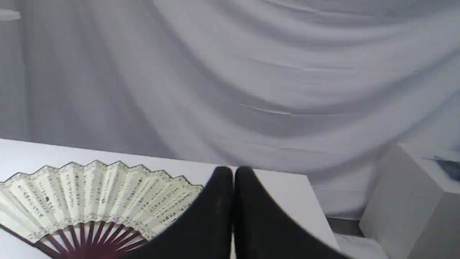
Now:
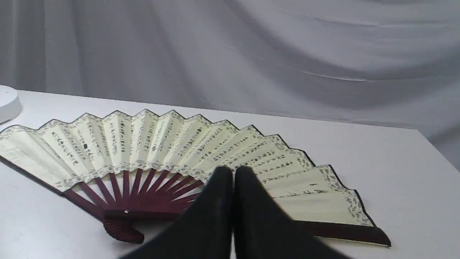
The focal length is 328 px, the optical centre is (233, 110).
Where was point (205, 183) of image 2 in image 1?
[141, 233]
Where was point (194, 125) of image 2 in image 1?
[136, 176]
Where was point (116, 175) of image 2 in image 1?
[74, 226]
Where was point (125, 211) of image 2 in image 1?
out of view
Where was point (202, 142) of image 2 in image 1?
[141, 193]
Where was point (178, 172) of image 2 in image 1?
[122, 223]
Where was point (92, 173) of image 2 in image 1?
[55, 225]
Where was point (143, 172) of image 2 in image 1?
[95, 223]
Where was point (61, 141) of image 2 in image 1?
[27, 195]
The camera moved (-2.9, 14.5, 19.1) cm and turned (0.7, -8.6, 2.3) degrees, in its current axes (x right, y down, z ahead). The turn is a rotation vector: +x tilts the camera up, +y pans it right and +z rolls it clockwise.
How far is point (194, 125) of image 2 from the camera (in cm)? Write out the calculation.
Match in image 1: (136, 176)
Lens distortion: small
Corrected for the turn = (136, 176) rotated by (-0.7, 8.6, -2.3) degrees = (190, 181)
Parallax in y = 181 - 125 = 56 px
Pixels from centre = 181 - 110 = 71 px
Depth = (focal length * move down - pixels from centre * move ahead) / parallax = (328 * 14.5 - 71 * 19.1) / 56 = (4756 - 1356.1) / 56 = 3399.9 / 56 = 60.7 cm
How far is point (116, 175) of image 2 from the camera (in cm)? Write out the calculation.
Match in image 1: (74, 226)
Lens distortion: small
Corrected for the turn = (74, 226) rotated by (-0.7, 8.6, -2.3) degrees = (135, 229)
Parallax in y = 229 - 175 = 54 px
Pixels from centre = 229 - 110 = 119 px
Depth = (focal length * move down - pixels from centre * move ahead) / parallax = (328 * 14.5 - 119 * 19.1) / 54 = (4756 - 2272.9) / 54 = 2483.1 / 54 = 46.0 cm
